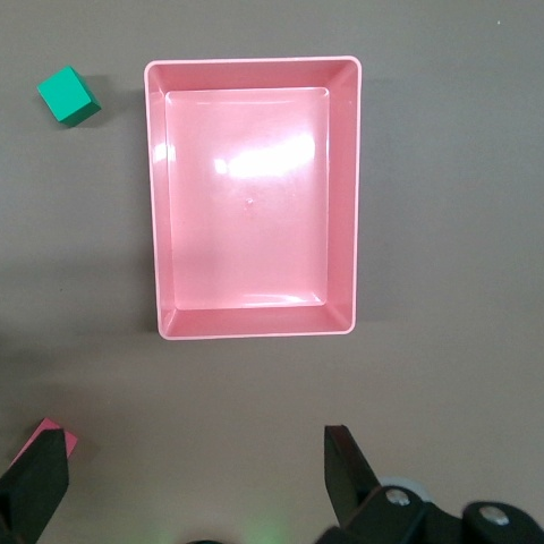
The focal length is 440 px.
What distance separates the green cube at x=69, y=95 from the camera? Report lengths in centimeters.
52.9 cm
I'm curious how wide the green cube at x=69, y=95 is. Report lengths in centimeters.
5.5 cm
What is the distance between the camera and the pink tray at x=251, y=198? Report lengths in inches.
23.7 in
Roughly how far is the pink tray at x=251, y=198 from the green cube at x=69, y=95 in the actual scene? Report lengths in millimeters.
262 mm
